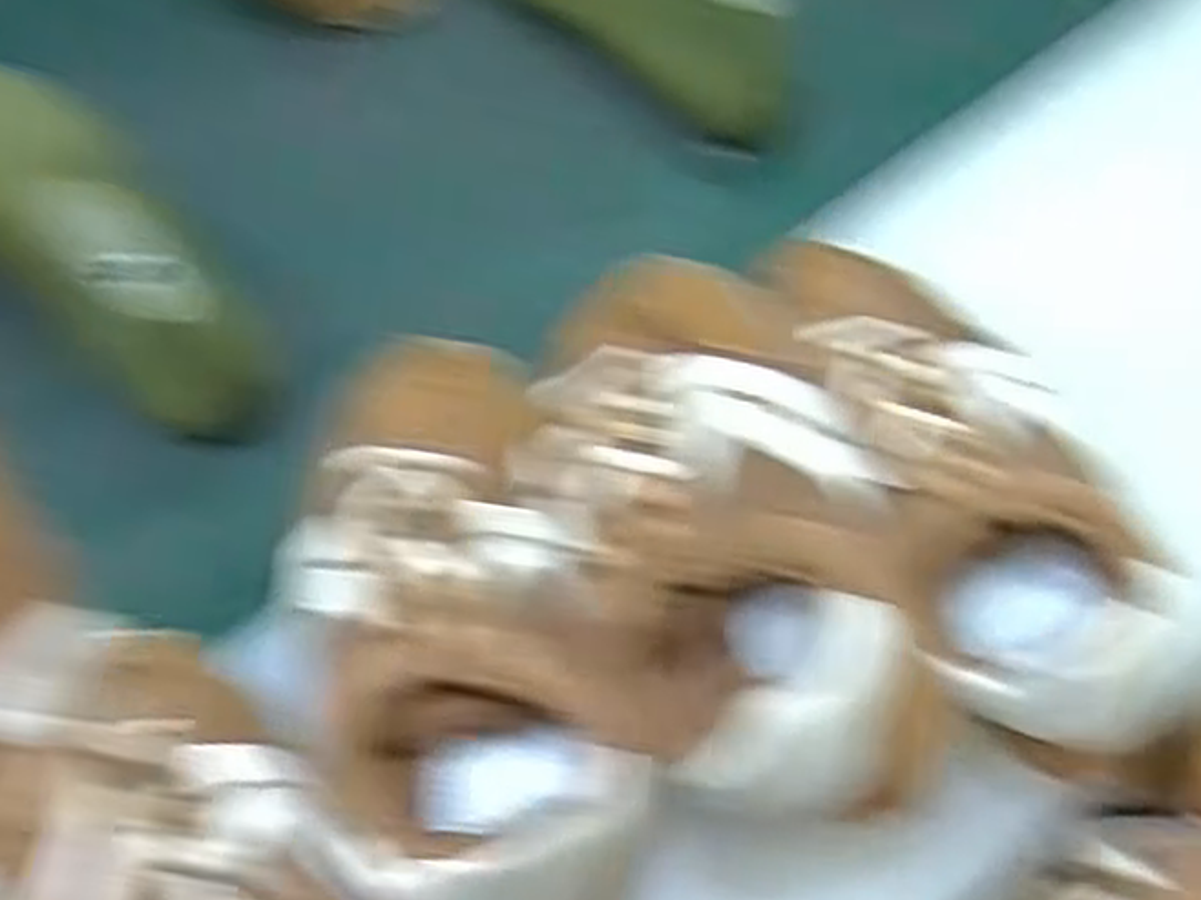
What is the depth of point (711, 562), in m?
0.467
